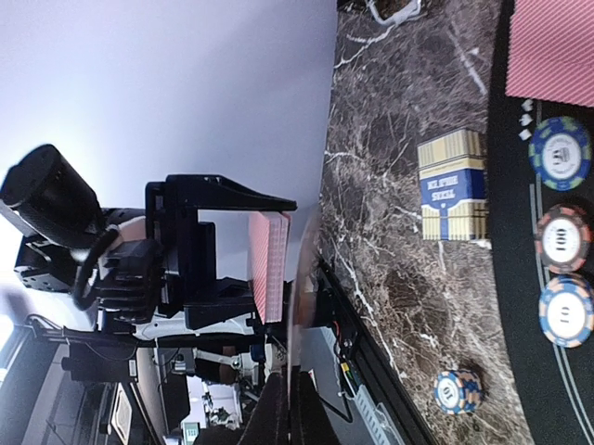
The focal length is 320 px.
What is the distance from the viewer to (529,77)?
15.3 centimetres

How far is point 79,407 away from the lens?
329.3 cm

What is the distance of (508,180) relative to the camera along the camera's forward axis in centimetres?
19.4

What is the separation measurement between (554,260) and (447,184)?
0.376ft

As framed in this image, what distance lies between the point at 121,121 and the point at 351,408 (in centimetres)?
65.0

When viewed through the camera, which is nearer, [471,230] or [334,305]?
[471,230]

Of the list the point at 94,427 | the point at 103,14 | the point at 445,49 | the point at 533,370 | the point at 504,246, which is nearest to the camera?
the point at 533,370

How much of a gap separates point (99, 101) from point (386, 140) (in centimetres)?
51.2

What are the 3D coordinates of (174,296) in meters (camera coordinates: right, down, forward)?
(-0.084, 0.054, 0.221)

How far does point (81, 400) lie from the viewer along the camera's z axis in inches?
134.05

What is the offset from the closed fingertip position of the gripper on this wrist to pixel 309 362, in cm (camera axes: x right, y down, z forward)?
(4.7, 26.1, 57.6)

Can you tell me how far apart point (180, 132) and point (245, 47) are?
0.20 m

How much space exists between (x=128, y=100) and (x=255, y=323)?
0.46 m

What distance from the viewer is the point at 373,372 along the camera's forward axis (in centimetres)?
39.9

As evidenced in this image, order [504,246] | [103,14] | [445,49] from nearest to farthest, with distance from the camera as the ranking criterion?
[504,246] → [445,49] → [103,14]

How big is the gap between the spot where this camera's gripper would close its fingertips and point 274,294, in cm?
8.9

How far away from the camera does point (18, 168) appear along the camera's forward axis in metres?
0.17

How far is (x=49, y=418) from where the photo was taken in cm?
273.6

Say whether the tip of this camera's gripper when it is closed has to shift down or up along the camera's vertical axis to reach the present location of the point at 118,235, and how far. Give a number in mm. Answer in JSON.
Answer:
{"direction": "up", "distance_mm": 45}

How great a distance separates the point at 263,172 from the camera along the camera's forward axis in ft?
2.06

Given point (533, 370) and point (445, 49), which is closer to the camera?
point (533, 370)

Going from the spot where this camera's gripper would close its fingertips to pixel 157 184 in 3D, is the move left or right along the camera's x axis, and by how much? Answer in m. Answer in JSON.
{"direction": "left", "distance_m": 0.090}

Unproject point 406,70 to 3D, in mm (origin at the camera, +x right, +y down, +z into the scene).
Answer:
(133, -172, 315)

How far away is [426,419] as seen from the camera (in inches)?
10.80

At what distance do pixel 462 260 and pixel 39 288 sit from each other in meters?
0.40

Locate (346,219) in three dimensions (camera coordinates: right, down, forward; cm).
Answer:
(9.2, -0.6, 49.6)

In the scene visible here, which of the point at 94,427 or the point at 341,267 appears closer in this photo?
the point at 341,267
